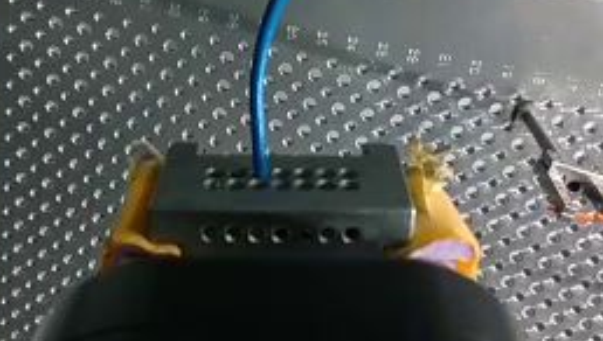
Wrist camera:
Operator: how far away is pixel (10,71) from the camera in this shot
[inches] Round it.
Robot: 19
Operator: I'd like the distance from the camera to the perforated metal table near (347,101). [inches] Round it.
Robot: 18
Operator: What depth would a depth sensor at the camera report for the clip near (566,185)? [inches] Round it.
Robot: 14
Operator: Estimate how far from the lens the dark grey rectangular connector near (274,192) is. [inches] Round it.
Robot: 5
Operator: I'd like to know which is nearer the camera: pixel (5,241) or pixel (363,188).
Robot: pixel (363,188)
